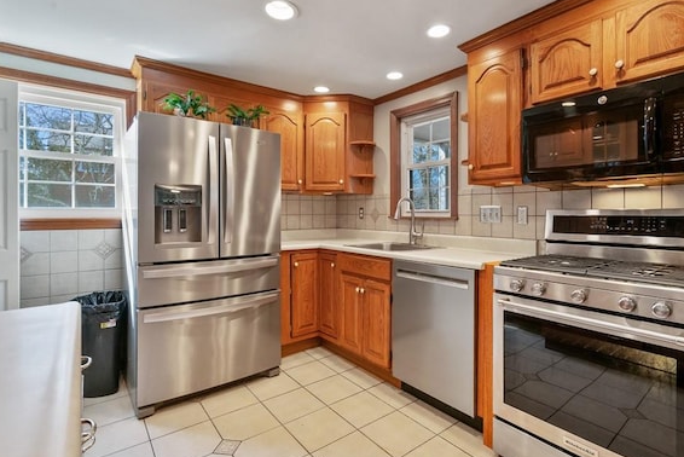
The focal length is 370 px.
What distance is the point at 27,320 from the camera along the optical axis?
113 centimetres

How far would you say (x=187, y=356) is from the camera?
2335 mm

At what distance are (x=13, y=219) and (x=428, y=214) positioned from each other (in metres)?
2.84

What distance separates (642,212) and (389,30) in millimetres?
1693

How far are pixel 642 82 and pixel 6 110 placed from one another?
3424 mm

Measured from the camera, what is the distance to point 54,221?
2.72m

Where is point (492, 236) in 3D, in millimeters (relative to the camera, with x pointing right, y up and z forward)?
(1060, -54, 2529)

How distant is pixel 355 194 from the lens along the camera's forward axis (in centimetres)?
364

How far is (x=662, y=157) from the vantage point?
1453mm

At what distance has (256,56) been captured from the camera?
2.57 metres

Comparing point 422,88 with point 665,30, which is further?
point 422,88

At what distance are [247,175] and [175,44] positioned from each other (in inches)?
37.7

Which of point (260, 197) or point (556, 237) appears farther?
point (260, 197)

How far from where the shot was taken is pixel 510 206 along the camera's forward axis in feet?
7.92

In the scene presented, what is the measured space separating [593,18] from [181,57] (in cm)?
253

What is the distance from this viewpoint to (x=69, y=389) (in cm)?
66

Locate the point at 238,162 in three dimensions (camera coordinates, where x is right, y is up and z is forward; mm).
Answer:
(-693, 446, 2481)

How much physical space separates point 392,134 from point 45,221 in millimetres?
2785

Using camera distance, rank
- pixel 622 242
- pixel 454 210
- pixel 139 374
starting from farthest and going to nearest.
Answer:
pixel 454 210
pixel 139 374
pixel 622 242

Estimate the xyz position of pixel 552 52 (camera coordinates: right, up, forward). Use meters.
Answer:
(1.11, 0.93, 1.86)

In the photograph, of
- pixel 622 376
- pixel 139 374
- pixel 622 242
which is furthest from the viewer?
pixel 139 374

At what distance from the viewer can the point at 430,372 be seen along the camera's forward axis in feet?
7.18

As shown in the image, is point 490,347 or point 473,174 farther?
point 473,174
